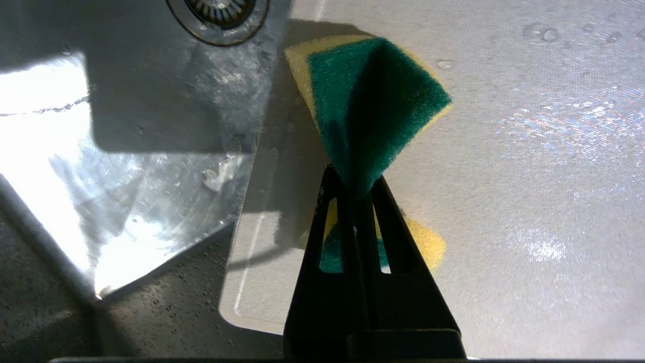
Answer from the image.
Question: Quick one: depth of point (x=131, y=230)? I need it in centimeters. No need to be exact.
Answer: 32 cm

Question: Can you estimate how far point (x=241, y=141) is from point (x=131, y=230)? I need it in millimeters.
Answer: 143 mm

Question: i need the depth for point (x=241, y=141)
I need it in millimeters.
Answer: 370 mm

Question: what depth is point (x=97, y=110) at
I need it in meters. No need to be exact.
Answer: 0.27 m

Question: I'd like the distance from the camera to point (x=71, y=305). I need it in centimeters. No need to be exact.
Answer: 30 cm

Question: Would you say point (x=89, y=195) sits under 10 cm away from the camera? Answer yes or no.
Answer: no

